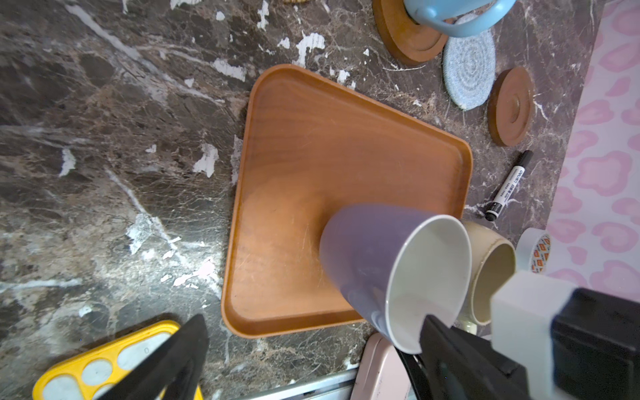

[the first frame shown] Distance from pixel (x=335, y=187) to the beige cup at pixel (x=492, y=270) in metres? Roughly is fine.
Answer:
Around 0.20 m.
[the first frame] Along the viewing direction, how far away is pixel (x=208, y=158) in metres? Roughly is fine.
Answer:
Around 0.17 m.
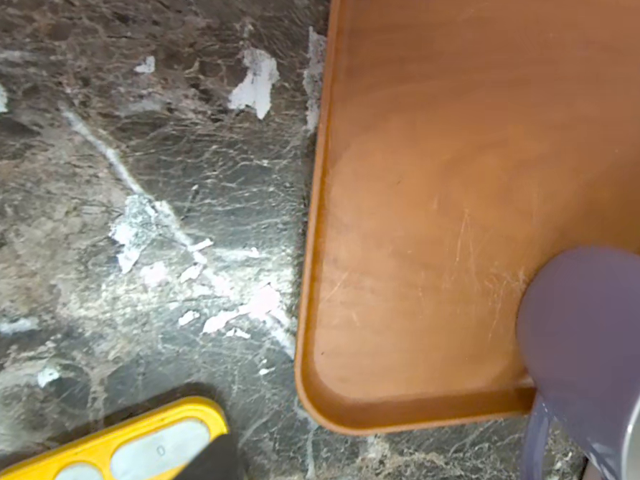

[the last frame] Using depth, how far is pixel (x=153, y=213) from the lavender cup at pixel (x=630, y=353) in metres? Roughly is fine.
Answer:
Around 0.18 m.
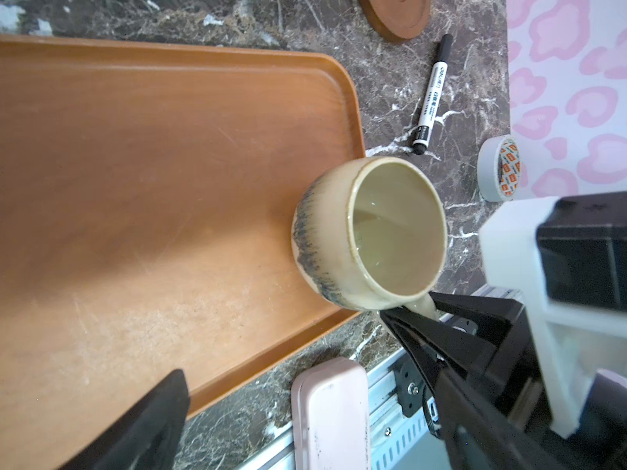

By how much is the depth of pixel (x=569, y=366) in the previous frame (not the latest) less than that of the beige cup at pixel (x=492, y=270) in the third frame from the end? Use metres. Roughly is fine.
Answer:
0.06 m.
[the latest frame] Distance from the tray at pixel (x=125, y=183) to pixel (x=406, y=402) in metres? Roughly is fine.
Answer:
Around 0.35 m.
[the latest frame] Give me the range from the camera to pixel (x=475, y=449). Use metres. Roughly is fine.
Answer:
Around 0.08 m.
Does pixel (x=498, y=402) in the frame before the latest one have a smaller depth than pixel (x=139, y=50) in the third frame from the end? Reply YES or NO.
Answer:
NO.
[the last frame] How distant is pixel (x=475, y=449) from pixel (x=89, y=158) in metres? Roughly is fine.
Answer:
Around 0.22 m.
